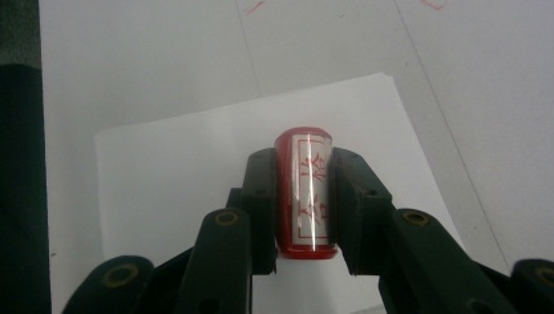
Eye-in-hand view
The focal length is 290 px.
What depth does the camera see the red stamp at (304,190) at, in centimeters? around 9.4 cm
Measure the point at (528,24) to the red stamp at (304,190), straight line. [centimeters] around 18.1 cm
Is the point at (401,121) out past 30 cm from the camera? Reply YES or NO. NO
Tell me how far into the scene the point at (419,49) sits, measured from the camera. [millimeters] around 162 mm
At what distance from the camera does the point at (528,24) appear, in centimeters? around 16.8 cm
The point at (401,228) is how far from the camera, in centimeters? around 6.7 cm
